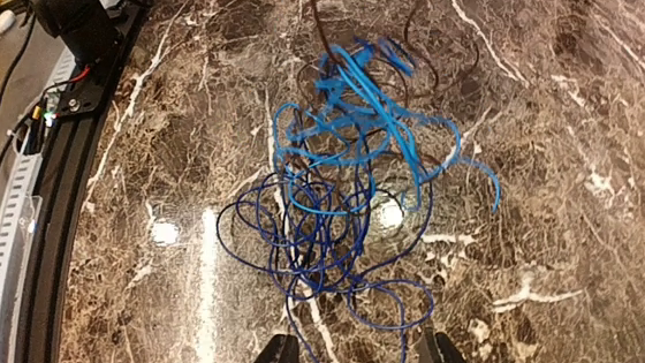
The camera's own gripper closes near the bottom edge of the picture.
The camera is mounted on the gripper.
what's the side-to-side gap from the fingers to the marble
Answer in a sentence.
The left/right displacement of the marble relative to the tool tip is 0.166 m right.
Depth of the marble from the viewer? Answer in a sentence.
As far as I can tell, the marble is 0.239 m from the camera.
